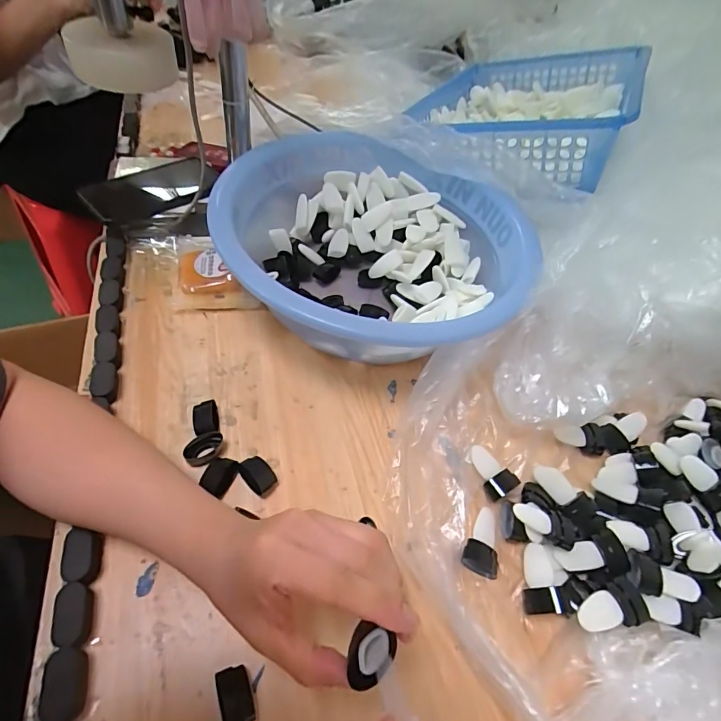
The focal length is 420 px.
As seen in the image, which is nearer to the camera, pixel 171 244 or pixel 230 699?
pixel 230 699

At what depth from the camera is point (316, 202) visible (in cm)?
55.9

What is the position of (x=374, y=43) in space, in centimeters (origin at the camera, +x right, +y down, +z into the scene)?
(3.3, -73.8, 98.1)

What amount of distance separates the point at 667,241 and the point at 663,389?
0.17m

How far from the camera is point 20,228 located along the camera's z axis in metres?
1.30

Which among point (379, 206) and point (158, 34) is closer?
point (158, 34)

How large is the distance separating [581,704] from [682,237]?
0.48 metres

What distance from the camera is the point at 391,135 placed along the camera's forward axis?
0.55 meters

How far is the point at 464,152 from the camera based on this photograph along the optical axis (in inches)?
21.92

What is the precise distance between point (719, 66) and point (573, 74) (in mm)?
227

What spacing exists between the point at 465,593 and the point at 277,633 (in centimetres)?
17.3

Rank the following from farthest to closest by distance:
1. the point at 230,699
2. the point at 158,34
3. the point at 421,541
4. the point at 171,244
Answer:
1. the point at 171,244
2. the point at 158,34
3. the point at 421,541
4. the point at 230,699

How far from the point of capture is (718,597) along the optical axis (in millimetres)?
340

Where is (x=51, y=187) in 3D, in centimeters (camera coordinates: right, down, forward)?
(-57.9, -32.4, 79.0)

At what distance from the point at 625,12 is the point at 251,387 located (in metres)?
1.03

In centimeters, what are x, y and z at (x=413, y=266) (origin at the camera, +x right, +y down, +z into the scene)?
(6.6, -11.9, 53.2)

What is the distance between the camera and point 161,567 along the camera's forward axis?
12.45 inches

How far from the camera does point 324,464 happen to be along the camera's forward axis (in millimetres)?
384

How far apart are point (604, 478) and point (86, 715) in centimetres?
43.9

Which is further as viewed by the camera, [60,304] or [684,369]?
[60,304]

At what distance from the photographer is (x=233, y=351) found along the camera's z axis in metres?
0.45

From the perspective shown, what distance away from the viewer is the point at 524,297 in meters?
0.38

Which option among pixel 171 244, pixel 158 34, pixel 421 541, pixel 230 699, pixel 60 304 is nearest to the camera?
pixel 230 699
